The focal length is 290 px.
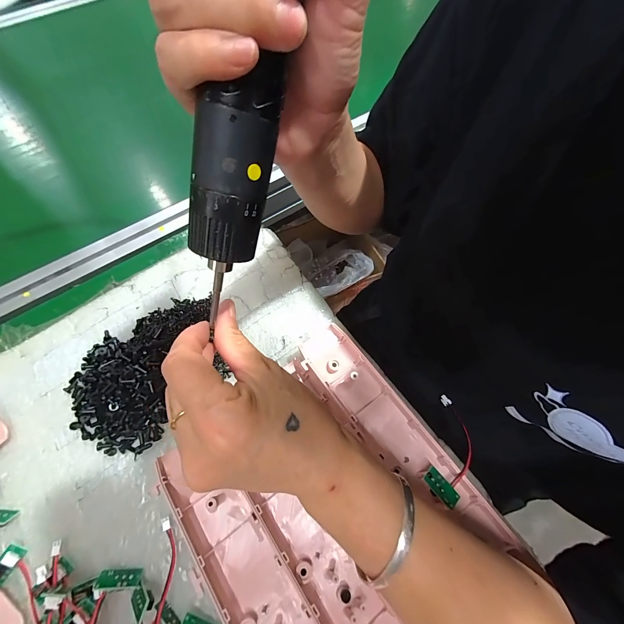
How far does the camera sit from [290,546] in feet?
0.77

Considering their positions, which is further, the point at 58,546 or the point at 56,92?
the point at 56,92

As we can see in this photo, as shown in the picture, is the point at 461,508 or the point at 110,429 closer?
the point at 461,508

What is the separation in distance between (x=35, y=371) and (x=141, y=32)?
71.0cm

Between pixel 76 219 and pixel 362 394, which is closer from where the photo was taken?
pixel 362 394

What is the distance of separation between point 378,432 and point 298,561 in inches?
4.63

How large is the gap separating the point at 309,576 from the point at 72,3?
1.04m

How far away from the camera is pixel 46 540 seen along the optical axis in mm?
239

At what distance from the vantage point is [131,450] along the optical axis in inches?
10.42

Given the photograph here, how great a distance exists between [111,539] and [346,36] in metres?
0.37

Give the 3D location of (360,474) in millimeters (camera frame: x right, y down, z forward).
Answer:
(26, 87, 155)

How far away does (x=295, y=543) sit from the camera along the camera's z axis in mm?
238

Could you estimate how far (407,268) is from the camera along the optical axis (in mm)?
346

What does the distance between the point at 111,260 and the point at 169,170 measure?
412mm

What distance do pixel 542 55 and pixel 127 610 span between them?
0.46 meters

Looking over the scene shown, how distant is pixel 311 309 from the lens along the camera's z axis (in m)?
0.32

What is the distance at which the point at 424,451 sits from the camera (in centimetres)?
26.1

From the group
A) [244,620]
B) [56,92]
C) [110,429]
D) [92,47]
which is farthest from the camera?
[92,47]

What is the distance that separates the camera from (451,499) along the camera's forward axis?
0.23m

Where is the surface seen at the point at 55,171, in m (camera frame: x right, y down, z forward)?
(-0.489, -0.267, 0.554)

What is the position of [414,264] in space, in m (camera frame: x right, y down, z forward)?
(0.120, -0.055, 0.340)

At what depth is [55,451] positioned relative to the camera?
0.27m

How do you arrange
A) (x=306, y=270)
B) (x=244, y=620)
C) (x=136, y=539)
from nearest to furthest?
1. (x=244, y=620)
2. (x=136, y=539)
3. (x=306, y=270)
